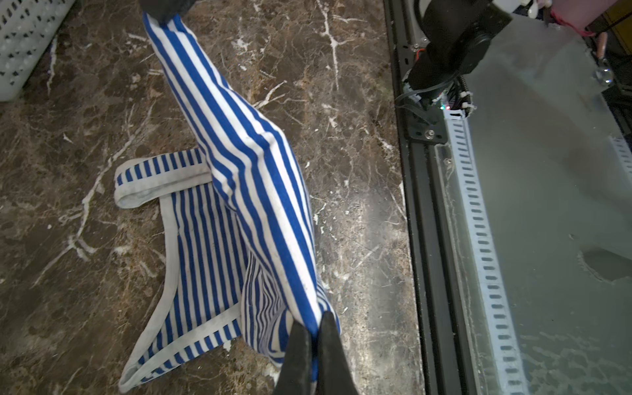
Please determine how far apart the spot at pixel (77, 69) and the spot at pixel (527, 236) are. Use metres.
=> approx 0.676 metres
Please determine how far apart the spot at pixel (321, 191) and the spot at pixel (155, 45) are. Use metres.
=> approx 0.216 metres
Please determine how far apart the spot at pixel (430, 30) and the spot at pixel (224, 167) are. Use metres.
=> approx 0.334 metres
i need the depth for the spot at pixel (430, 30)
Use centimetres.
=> Around 29.6 centimetres.
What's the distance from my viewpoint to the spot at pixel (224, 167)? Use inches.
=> Maybe 4.5 inches.
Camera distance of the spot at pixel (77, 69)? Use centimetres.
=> Roughly 29.7 centimetres from the viewpoint.
